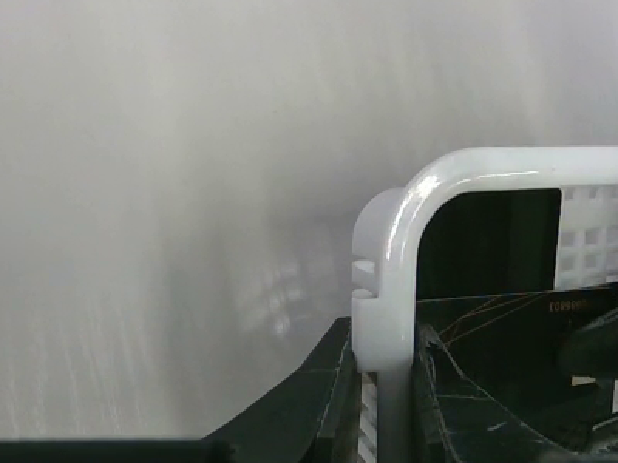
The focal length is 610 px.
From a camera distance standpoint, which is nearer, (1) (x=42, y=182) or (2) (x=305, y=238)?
(1) (x=42, y=182)

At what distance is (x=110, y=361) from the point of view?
0.151 m

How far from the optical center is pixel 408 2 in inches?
8.15

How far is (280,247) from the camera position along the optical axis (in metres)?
0.173

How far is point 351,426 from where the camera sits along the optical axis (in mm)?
98

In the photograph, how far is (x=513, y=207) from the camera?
0.524 feet

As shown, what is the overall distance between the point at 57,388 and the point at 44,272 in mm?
28

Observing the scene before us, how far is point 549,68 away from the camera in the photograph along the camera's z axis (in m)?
0.227

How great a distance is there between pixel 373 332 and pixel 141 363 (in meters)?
0.068

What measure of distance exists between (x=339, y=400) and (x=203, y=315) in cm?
7.6

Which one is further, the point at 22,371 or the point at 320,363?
the point at 22,371

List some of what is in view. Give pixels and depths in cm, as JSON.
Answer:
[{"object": "cards", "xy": [526, 323], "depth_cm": 16.4}]

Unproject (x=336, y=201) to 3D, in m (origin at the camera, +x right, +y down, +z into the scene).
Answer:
(0.008, -0.009, 0.182)

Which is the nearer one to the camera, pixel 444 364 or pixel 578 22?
pixel 444 364

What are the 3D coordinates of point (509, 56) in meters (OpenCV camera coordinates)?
(0.075, -0.065, 0.220)

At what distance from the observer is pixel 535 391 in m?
0.169

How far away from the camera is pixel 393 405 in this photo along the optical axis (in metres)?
0.115

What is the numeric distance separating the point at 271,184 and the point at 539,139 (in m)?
0.108
